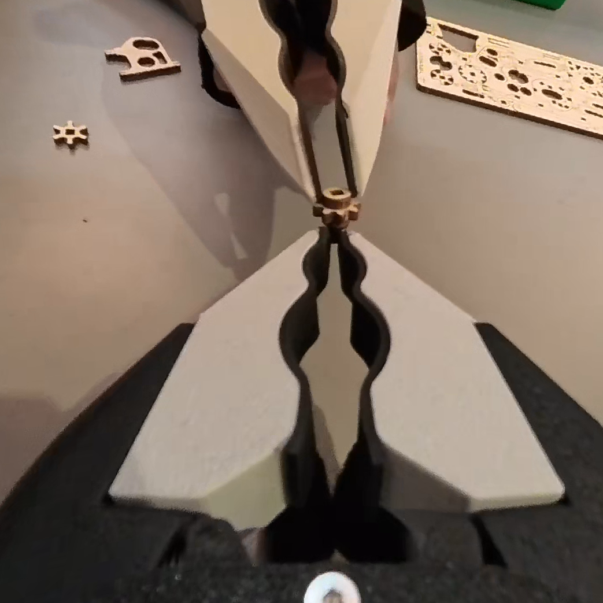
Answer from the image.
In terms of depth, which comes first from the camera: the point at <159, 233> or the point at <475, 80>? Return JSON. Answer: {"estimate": "point at <159, 233>"}
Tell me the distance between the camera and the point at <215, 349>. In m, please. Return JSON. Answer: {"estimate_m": 0.091}
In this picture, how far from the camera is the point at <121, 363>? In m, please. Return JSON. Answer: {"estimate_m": 0.182}
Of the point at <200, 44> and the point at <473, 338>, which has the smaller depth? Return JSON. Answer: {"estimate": "point at <473, 338>"}
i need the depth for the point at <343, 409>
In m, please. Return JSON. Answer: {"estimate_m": 0.186}
